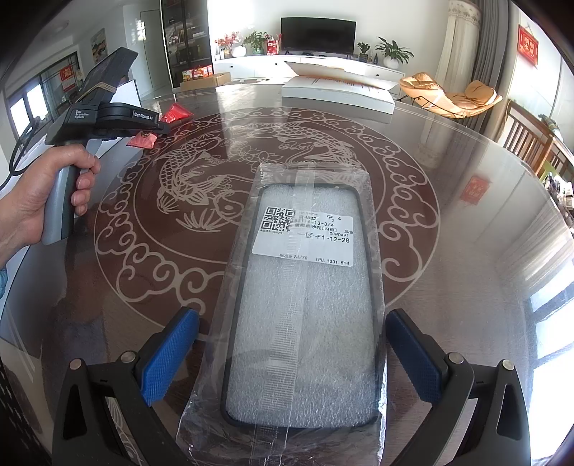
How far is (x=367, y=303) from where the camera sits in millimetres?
119

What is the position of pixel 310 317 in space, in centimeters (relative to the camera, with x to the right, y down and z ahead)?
(1.1, 3.9, 11.6)

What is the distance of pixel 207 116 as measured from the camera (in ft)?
0.966

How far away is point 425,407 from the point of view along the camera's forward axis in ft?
0.264

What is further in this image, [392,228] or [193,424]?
[392,228]

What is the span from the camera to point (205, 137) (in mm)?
244

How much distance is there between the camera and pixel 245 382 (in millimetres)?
94

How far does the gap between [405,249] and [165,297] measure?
165 millimetres

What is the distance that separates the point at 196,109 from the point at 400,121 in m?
0.367

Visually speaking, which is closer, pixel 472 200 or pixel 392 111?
pixel 472 200

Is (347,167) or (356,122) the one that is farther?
(356,122)

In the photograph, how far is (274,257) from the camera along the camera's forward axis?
13.7cm

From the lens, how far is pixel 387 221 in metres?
0.158

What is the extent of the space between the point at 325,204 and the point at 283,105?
0.813 ft

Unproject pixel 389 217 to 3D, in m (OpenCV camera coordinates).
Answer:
(0.078, -0.023, 0.161)

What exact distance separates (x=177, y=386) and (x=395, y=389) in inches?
4.62

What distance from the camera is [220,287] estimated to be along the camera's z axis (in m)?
0.126
